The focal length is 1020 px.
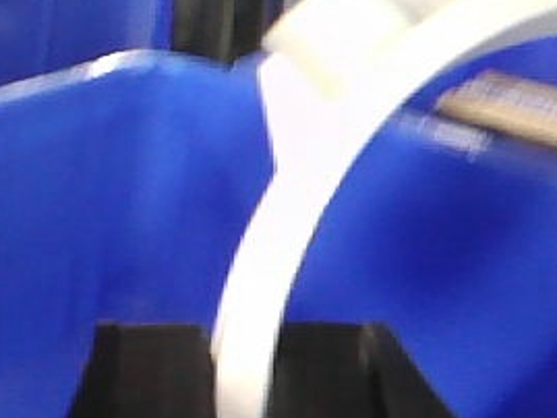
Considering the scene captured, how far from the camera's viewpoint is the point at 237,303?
0.11m

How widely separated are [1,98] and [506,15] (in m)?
0.42

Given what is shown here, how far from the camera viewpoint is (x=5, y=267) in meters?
0.53

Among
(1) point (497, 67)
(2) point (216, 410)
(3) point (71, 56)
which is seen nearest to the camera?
(2) point (216, 410)

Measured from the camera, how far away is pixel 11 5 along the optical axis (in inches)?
30.18

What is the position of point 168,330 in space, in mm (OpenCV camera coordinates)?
(-12, 13, 112)

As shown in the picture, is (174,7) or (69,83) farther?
(174,7)

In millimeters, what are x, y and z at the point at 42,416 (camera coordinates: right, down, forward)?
(-121, 106, 534)

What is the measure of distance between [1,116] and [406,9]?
15.45 inches

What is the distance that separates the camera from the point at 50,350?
0.58m

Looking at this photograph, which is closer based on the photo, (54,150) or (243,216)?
(54,150)

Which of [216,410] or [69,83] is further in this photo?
[69,83]

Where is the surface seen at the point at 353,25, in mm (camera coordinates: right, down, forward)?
(9, -22, 122)

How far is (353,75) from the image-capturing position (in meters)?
0.11

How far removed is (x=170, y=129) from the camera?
1.939ft

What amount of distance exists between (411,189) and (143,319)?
0.20 metres

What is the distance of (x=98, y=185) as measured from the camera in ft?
1.88

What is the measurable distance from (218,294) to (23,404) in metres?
0.13

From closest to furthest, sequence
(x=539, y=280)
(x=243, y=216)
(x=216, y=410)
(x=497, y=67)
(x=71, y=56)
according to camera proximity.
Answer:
1. (x=216, y=410)
2. (x=539, y=280)
3. (x=243, y=216)
4. (x=71, y=56)
5. (x=497, y=67)

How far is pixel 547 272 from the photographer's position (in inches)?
20.30

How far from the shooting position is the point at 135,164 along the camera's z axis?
23.45 inches

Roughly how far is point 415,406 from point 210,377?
0.02 m

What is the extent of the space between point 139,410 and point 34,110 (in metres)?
0.42
